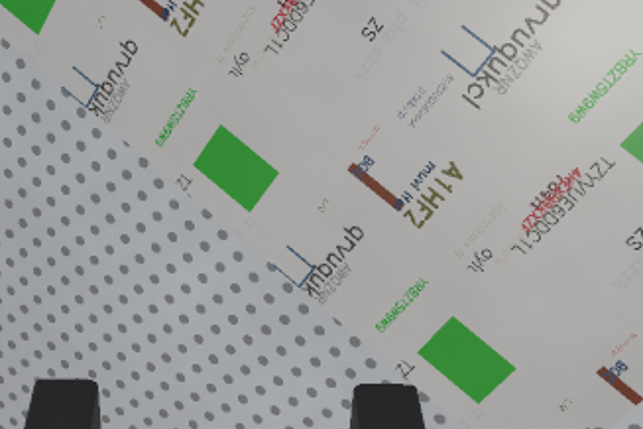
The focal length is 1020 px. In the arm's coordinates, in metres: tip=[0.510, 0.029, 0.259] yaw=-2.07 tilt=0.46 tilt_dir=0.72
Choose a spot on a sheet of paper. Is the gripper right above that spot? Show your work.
Sheet of paper: at (437, 4)
Going straight down, the gripper lands at: (500, 62)
Gap right in the picture ~ -0.021 m
Gap up in the picture ~ 0.015 m
Picture right, in the arm's axes = (cos(yaw), sin(yaw)) = (cos(-2.07), sin(-2.07)) = (-0.479, -0.878)
Picture up, in the arm's axes = (-sin(yaw), cos(yaw)) = (0.878, -0.479)
Move = gap right * picture right + gap up * picture up = -0.021 * (-0.479, -0.878) + 0.015 * (0.878, -0.479) = (0.023, 0.011) m
New position = tip + move = (0.510, 0.029) + (0.023, 0.011) = (0.533, 0.040) m
Length of the move = sqrt(0.023**2 + 0.011**2) = 0.025 m
Lined up (within 0.02 m)? 0.025 >= 0.02, so no
